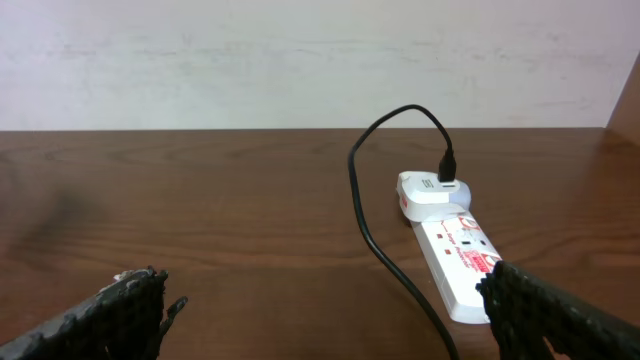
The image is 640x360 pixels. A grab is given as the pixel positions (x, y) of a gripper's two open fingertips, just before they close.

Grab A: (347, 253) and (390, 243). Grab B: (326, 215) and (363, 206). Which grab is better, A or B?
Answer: A

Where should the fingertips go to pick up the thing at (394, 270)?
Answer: [[357, 253], [383, 246]]

